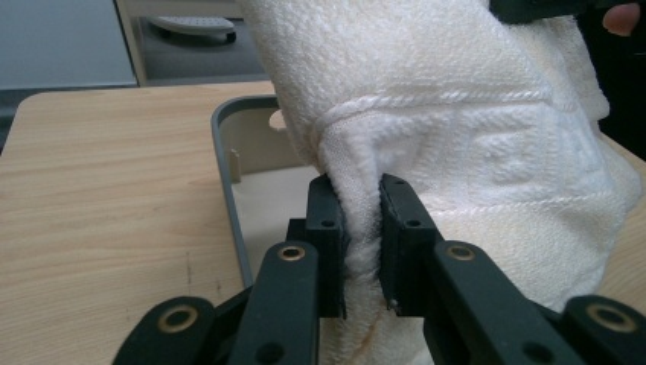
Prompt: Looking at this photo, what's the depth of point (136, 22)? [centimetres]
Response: 139.8 centimetres.

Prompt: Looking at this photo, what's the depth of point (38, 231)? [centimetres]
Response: 26.7 centimetres.

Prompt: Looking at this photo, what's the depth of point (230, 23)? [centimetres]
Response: 176.9 centimetres.

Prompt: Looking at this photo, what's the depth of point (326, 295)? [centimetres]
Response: 8.0 centimetres.

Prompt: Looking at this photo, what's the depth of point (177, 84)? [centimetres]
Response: 145.1 centimetres.

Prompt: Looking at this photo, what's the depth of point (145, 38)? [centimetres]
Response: 168.6 centimetres.

